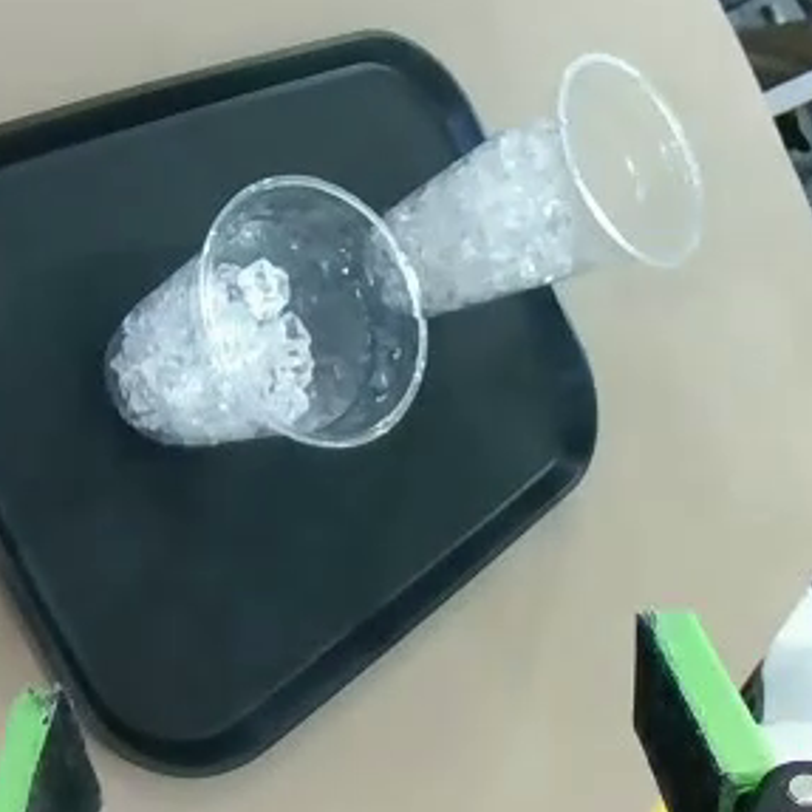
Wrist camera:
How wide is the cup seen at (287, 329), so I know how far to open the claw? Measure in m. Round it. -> roughly 0.11 metres
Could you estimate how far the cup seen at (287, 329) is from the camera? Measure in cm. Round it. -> roughly 37 centimetres
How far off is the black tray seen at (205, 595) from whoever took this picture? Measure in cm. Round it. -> roughly 42 centimetres
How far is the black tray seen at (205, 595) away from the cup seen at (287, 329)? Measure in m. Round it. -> roughly 0.12 metres
